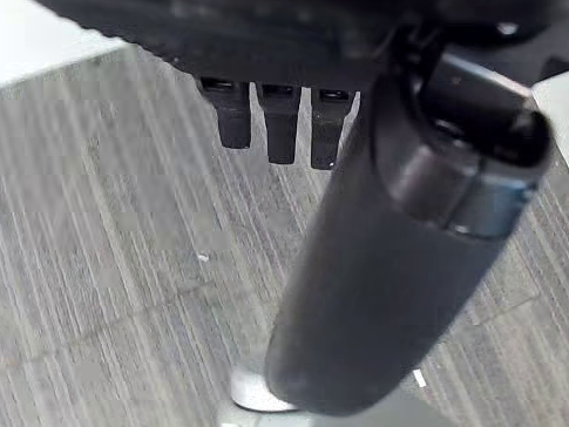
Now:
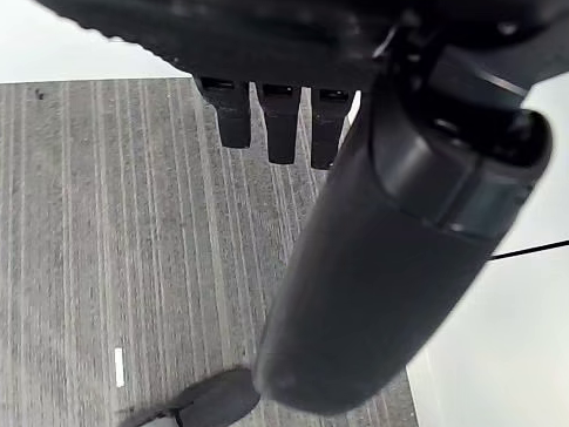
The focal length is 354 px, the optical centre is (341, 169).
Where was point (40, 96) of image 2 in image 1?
hidden
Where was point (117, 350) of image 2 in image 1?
hidden
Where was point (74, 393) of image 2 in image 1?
hidden
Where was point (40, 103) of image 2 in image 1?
hidden
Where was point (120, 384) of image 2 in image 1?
hidden
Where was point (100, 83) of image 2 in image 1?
hidden
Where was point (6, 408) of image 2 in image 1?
[252, 322]
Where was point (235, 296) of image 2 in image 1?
hidden
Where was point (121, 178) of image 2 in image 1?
hidden
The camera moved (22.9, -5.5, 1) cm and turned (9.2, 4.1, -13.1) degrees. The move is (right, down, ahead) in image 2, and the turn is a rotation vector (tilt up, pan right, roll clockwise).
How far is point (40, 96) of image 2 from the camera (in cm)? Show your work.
In image 1: hidden, so can't triangulate
Depth by eye: about 60.0 cm
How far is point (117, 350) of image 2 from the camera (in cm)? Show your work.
In image 1: hidden, so can't triangulate
Depth by eye: about 52.6 cm
